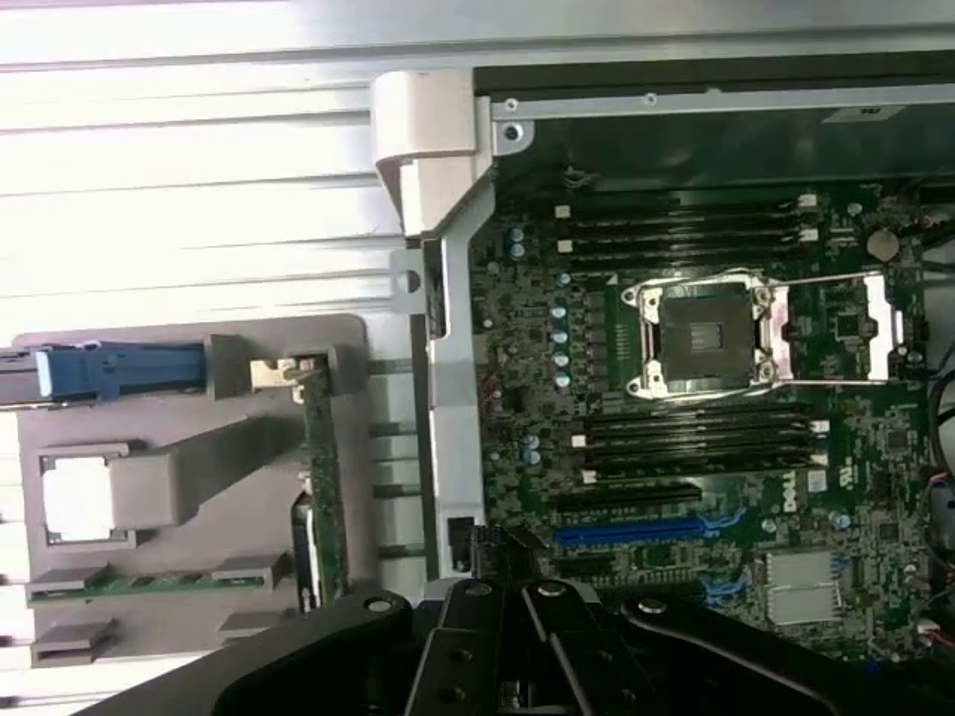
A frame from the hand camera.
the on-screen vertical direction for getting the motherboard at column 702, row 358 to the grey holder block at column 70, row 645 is down
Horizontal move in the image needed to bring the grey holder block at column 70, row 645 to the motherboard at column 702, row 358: right.
